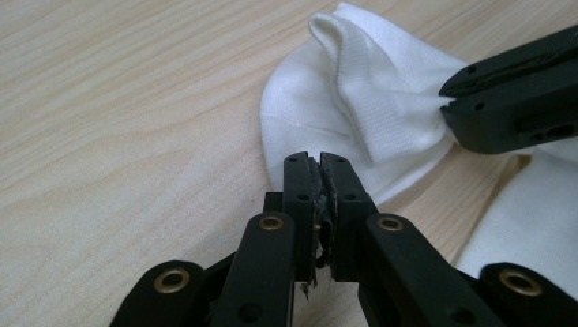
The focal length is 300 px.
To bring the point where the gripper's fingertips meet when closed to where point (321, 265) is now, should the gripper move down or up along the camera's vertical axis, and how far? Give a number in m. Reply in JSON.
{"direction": "down", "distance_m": 0.021}

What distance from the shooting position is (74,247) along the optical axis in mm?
102

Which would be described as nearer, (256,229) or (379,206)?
(256,229)

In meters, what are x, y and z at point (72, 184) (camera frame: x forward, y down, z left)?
(0.111, 0.008, 0.082)

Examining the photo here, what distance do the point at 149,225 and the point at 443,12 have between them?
0.617 feet

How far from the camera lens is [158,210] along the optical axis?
109 mm

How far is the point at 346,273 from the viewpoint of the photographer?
0.08m

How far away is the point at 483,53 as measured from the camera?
6.15 inches

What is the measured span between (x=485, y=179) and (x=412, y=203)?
36mm

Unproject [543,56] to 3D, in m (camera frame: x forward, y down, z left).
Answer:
(0.085, -0.031, -0.074)

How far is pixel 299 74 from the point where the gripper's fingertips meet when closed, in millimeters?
46

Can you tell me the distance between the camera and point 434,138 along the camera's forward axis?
0.315 feet

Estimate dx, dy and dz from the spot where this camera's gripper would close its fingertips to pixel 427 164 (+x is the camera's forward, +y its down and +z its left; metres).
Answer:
(0.008, -0.007, -0.047)

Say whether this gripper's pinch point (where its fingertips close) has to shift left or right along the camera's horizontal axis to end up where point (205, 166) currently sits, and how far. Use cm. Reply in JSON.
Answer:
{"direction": "left", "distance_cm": 4.3}

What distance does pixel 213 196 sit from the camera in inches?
4.44

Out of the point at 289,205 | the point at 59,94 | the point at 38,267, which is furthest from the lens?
the point at 59,94

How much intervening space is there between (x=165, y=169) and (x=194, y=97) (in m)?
0.04

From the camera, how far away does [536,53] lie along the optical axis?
8.7cm

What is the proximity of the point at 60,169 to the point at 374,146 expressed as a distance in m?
0.12

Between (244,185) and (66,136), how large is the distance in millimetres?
77

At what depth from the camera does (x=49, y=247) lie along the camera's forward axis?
10.1cm

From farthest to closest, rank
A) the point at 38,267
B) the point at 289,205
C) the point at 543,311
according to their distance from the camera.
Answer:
the point at 38,267 → the point at 289,205 → the point at 543,311

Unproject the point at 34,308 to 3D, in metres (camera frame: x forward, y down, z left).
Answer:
(0.093, 0.046, 0.080)

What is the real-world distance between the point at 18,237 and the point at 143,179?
0.145 feet

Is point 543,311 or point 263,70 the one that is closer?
point 543,311

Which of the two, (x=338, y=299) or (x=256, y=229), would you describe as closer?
(x=256, y=229)

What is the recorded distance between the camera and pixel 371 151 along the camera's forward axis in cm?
9.2
